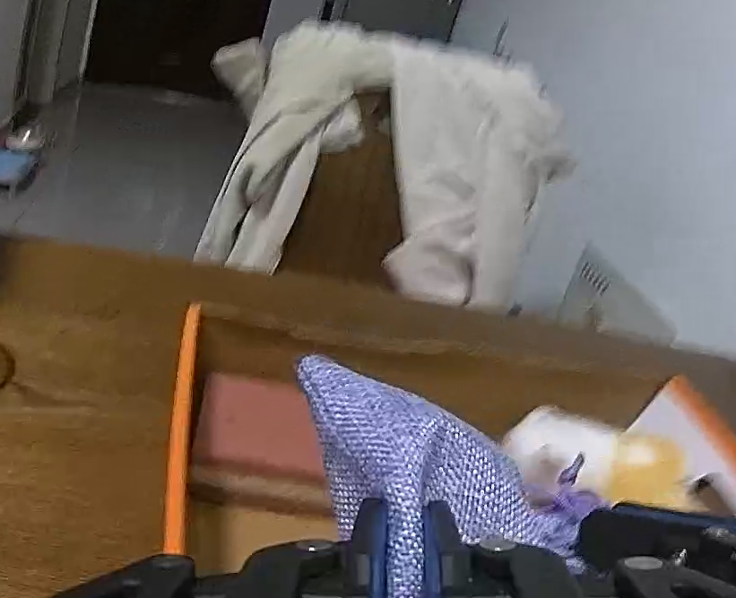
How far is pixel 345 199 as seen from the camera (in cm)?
108.4

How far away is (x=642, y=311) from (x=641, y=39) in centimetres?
69.9

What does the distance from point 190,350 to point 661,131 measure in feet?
4.444

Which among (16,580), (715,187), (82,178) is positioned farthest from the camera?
(82,178)

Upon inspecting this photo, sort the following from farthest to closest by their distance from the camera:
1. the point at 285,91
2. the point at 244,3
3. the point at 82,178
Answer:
the point at 244,3 → the point at 82,178 → the point at 285,91

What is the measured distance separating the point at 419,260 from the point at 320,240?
16.6cm

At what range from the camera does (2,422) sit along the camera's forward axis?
0.325 metres

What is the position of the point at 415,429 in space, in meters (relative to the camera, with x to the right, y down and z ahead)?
(0.012, 0.032, 0.161)

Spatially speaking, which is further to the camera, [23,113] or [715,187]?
[23,113]

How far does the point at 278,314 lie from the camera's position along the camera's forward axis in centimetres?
51.8

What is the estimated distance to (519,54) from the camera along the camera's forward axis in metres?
2.154

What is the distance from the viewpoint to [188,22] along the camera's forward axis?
4175 millimetres

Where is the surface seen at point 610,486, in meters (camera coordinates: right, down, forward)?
(0.138, 0.106, 0.354)

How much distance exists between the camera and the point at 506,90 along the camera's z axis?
1065 mm

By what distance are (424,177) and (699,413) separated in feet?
2.411

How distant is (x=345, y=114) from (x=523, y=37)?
1400 mm

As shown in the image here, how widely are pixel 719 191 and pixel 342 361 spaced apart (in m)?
1.082

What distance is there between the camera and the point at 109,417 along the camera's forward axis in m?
0.357

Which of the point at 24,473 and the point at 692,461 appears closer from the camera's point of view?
the point at 24,473

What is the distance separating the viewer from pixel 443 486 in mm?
156

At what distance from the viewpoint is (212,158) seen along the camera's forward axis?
3.348 m

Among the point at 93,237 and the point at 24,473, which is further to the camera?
the point at 93,237

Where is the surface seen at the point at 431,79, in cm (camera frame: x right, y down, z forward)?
(10.0, -35.9, 105.0)
